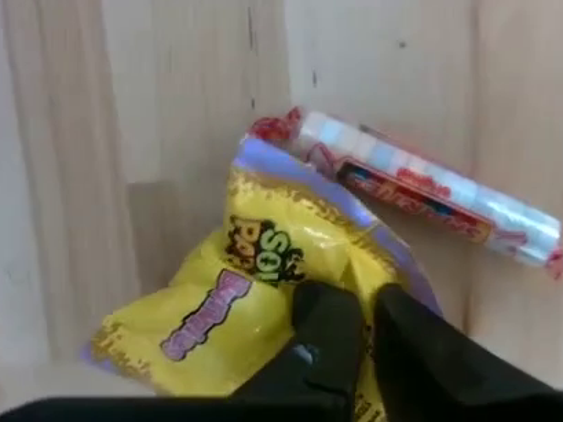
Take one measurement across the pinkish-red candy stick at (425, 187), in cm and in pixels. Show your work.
True size ~ 1.1 cm
Edges: (414, 212), (437, 163)
Size in pixels = sqrt((437 - 414)**2 + (212 - 163)**2) = 54 px
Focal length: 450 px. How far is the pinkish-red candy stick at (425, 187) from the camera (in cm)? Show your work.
Depth = focal length * true size / size in pixels = 450 * 1.1 / 54 = 9.2 cm
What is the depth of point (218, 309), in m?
0.094
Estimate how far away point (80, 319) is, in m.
0.114
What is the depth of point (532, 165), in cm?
10.1
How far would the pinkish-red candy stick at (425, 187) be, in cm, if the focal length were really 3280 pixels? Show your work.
Depth = focal length * true size / size in pixels = 3280 * 1.1 / 54 = 66.8 cm
